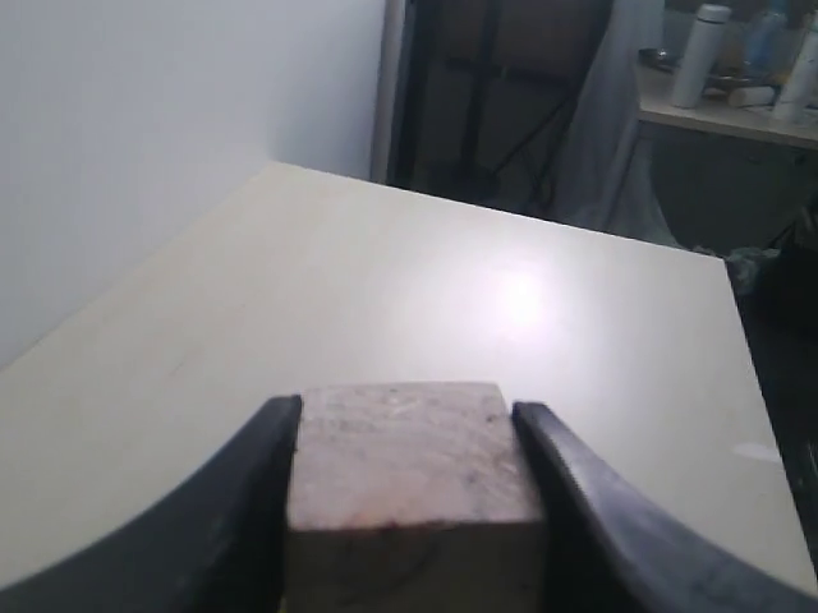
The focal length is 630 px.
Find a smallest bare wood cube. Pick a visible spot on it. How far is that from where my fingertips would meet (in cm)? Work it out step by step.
Where the fingertips would meet: pixel (415, 445), depth ≈ 12.0 cm
Smallest bare wood cube: pixel (416, 516), depth ≈ 8.0 cm
Forward = object depth - fingertip depth = 8.0 - 12.0 = -4.0 cm
Right of the fingertips ≈ 0.0 cm
Down from the fingertips ≈ -0.2 cm
Distance = √(forward² + right² + down²) = √((-4.0)² + 0.0² + (-0.2)²) = 4.0 cm
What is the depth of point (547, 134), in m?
2.58
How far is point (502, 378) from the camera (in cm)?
63.1
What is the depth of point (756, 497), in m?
0.54
